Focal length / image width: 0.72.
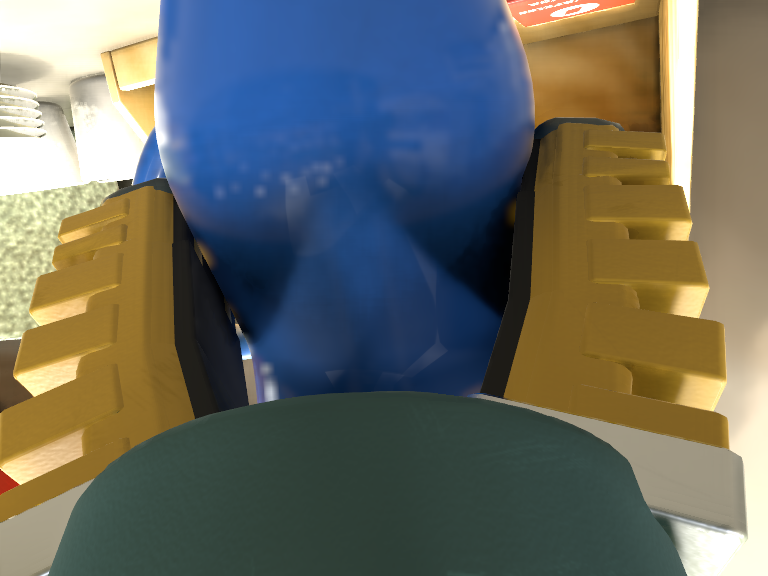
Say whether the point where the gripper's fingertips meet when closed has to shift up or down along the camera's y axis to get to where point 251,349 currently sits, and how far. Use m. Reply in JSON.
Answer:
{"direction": "down", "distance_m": 0.024}

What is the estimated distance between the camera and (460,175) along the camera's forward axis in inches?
3.46

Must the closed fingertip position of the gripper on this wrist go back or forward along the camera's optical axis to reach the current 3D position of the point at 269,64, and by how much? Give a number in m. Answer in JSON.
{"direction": "back", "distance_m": 0.038}

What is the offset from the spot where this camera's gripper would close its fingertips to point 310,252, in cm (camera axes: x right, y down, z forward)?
(-0.8, 0.5, -2.9)

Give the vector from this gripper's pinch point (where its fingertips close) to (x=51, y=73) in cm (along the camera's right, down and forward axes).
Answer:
(-22.5, -13.7, 26.6)

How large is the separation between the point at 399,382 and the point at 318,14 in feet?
0.200

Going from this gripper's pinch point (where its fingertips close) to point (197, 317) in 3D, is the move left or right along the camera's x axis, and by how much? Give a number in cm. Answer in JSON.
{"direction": "left", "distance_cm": 2.5}

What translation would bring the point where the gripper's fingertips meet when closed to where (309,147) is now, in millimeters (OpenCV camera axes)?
(-7, -10, -37)

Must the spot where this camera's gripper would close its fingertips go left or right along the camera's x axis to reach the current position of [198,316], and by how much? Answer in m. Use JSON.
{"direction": "left", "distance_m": 0.026}

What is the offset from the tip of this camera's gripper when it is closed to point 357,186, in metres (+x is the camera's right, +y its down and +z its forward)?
(0.000, -0.004, -0.034)

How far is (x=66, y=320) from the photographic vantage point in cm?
8.5

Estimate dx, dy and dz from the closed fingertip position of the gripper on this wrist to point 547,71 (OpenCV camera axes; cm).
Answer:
(14.6, -17.7, 36.6)

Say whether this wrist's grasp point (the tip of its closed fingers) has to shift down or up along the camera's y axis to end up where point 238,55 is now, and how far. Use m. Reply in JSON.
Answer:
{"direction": "up", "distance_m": 0.023}

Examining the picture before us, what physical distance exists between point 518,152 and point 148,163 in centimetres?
9.1

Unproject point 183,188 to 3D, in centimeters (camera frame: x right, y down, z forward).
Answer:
(-3.4, -1.7, 9.6)

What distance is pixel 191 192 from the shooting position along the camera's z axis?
9.4 cm

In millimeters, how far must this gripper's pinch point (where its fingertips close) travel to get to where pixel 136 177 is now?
65

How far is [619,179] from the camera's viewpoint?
9.2 cm

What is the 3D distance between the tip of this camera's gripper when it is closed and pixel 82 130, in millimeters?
387

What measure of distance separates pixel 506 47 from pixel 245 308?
0.064m
